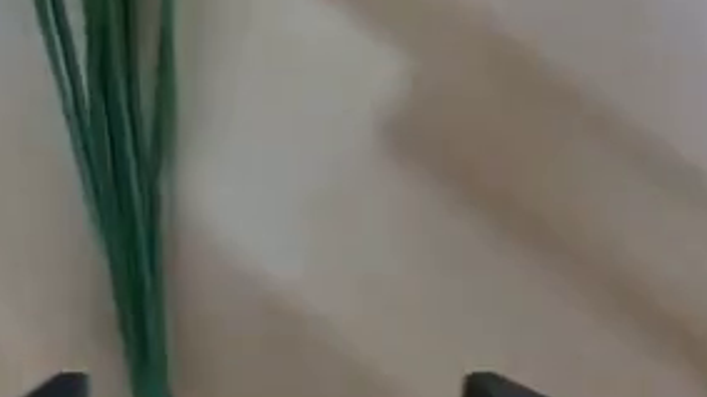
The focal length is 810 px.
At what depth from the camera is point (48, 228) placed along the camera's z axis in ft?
0.478

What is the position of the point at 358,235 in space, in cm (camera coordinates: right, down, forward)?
(0.0, 0.6, 14.1)

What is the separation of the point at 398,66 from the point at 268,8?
25 mm

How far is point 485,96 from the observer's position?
0.460ft

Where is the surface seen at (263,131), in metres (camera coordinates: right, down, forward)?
(-0.016, -0.012, 0.143)

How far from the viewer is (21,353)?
145mm

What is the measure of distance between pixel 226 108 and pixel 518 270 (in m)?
0.057

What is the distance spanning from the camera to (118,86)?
142mm

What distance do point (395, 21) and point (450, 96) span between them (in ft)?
0.051

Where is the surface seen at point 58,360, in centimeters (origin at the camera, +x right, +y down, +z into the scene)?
(-5.5, 3.0, 14.4)

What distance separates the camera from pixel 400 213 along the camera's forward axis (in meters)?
0.140

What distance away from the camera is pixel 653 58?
13.9 cm

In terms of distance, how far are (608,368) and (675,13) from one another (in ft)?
0.185

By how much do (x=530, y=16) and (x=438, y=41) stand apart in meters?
0.015

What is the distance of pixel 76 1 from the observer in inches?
5.72

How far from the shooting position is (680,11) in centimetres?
13.9

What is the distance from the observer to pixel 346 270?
14.1 cm

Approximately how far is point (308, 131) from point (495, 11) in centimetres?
3.6
